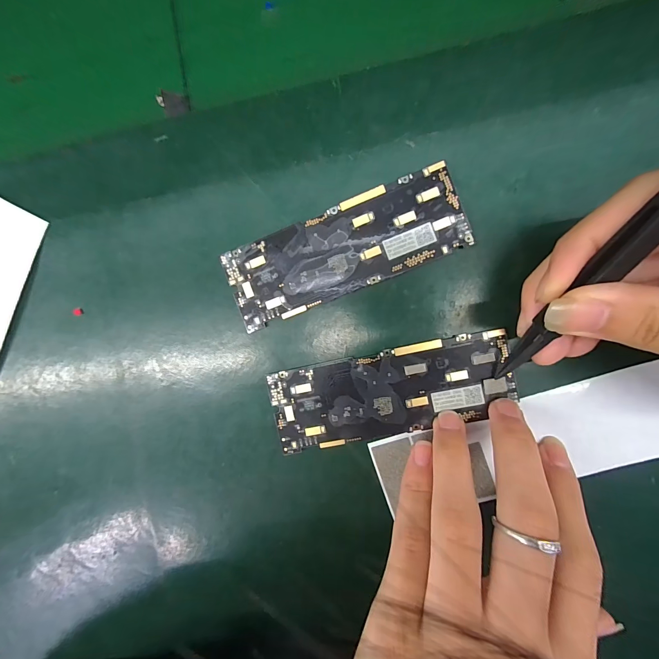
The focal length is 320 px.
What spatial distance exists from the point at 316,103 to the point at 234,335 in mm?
129

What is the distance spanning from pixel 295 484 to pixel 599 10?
27.4 cm

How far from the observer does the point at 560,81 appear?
150mm

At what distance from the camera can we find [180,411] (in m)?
0.185

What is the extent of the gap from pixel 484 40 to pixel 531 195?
0.250 feet

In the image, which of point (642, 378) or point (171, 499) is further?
point (171, 499)

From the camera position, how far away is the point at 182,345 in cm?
18.3

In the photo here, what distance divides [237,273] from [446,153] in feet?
0.404

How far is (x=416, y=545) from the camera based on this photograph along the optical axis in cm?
13.1

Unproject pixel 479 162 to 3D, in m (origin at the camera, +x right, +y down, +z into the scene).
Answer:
(0.074, -0.083, 0.157)

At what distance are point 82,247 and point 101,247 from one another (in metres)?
0.012

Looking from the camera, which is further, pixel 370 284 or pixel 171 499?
pixel 171 499

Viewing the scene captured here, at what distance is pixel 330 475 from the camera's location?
17.5cm

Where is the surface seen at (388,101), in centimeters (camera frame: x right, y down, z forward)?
(2.9, -11.3, 15.9)

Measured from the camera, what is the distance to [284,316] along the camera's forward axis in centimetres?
17.2

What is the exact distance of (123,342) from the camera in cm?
18.8

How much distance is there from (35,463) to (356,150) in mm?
268

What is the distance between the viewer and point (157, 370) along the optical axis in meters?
0.185

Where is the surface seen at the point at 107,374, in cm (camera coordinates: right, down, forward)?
(-13.3, 2.7, 19.1)

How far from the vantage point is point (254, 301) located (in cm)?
17.4
